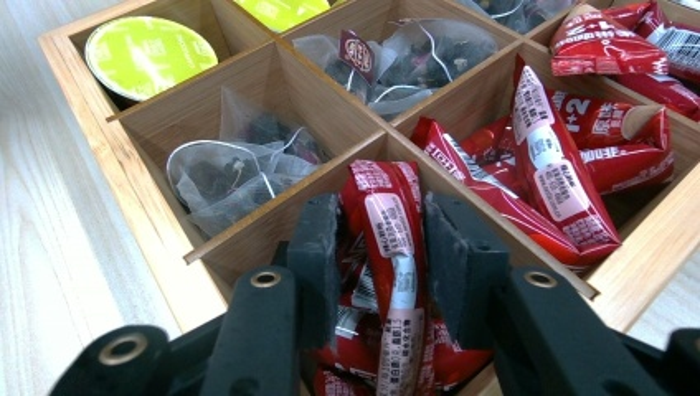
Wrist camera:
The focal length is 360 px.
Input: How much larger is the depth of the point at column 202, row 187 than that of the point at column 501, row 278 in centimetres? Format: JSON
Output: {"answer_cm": 6.0}
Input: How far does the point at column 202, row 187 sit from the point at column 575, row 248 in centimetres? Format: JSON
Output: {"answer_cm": 11.7}
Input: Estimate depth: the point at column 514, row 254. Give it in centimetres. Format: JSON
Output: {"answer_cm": 9.4}
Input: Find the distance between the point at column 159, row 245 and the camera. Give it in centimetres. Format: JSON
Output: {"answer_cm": 9.8}
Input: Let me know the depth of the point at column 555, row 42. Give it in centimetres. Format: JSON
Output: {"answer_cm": 11.9}
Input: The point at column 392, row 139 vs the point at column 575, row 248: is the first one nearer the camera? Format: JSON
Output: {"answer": false}
